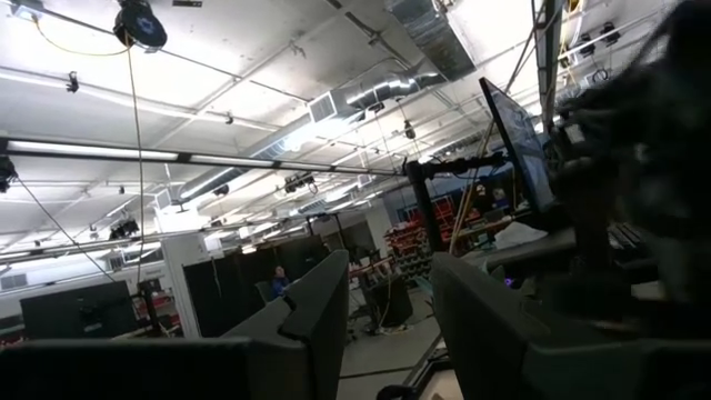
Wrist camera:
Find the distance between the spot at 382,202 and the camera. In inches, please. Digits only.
204.7
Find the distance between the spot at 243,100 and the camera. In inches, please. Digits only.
138.0
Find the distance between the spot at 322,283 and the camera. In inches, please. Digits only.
3.2
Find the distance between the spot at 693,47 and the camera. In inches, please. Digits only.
6.6
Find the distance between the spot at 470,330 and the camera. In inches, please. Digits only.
3.1
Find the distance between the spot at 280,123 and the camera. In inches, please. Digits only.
162.7
